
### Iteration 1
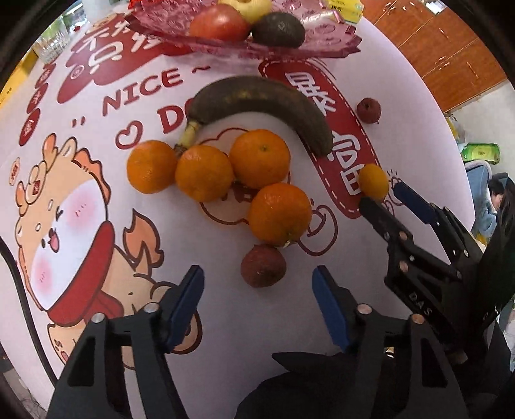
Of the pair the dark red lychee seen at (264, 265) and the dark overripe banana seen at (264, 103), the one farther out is the dark overripe banana.
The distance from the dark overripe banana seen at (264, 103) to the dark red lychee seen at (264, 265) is 13.3 cm.
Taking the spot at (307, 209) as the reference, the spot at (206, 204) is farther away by 2.2 cm.

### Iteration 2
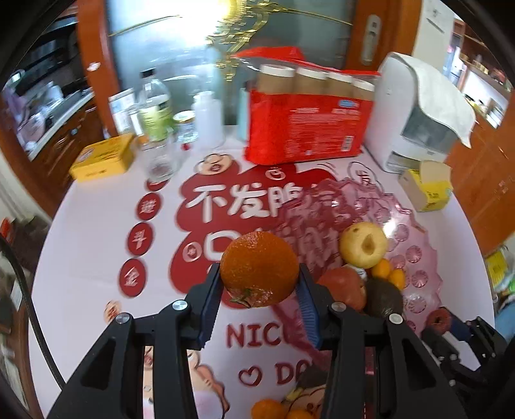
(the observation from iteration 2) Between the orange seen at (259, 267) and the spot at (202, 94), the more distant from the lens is the spot at (202, 94).
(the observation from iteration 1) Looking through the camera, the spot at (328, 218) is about 17.2 cm away.
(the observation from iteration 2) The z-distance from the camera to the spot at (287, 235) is 24.1 cm.
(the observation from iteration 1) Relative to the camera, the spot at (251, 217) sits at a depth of 13.1 cm.
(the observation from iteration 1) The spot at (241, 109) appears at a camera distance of 15.5 cm.
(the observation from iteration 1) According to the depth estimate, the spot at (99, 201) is 13.1 cm from the camera.
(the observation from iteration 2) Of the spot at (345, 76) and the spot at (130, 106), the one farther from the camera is the spot at (130, 106).
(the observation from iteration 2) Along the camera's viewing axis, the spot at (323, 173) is 38.8 cm out.
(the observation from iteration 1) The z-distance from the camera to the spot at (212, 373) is 13.4 cm.
